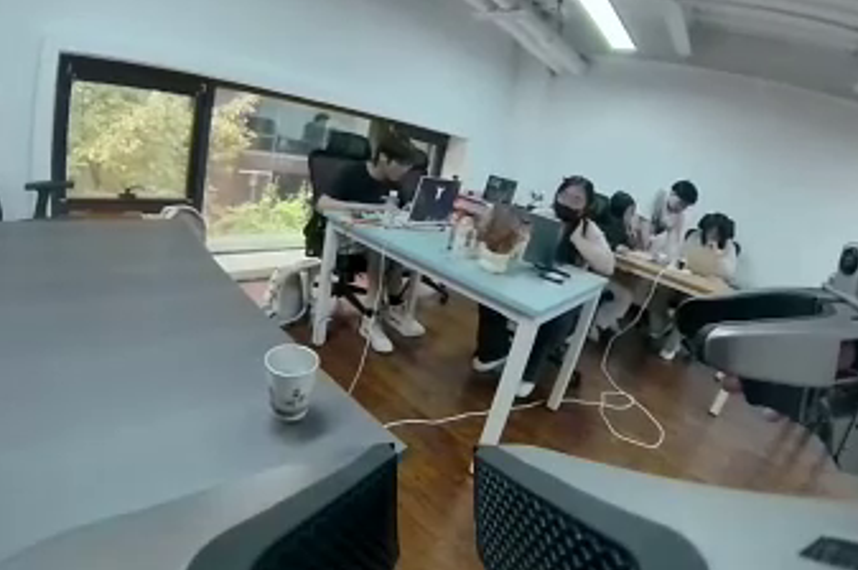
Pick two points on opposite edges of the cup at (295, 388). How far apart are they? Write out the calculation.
True span ≈ 10.4 cm
Edges: (288, 345), (301, 418)
Apparent span = √((301 - 288)² + (418 - 345)²) = 74 px
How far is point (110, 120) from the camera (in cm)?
175.9
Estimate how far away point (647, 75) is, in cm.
363.6
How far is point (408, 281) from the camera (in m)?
2.443
